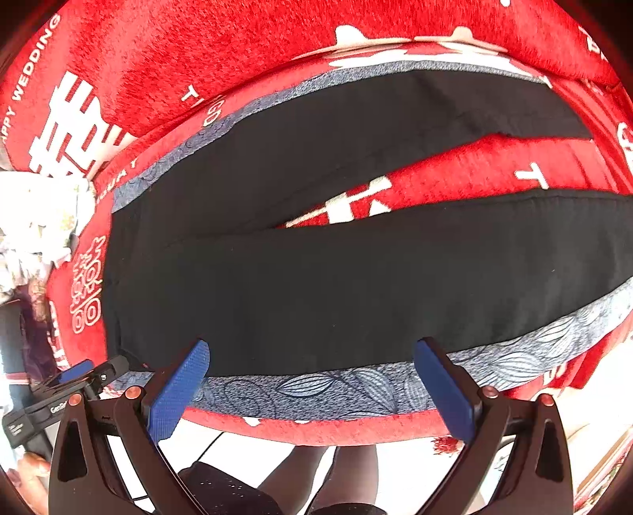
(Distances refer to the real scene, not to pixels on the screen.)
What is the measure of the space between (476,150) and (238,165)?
0.689 ft

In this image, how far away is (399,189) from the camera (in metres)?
0.165

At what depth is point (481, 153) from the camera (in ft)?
0.483

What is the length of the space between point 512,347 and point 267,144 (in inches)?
10.14

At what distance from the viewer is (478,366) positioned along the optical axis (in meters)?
0.130

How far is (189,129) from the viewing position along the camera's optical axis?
0.250m

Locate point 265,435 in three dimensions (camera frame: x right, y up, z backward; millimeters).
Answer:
(-45, -161, -191)

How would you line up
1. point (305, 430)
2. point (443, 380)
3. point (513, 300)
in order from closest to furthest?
point (443, 380)
point (513, 300)
point (305, 430)

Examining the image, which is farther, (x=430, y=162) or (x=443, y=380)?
(x=430, y=162)

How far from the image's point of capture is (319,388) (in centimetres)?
16.6

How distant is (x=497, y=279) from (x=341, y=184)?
0.437ft

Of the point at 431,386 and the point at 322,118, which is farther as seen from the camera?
the point at 322,118

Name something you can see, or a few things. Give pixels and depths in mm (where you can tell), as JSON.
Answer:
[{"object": "couch backrest", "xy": [198, 52]}, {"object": "pants", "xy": [356, 285], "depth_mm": 157}]

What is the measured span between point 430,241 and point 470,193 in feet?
0.194

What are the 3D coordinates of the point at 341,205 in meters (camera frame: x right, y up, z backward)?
(0.022, 0.047, -0.177)

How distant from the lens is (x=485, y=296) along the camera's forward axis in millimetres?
130

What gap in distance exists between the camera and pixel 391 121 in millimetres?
166

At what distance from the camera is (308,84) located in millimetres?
197
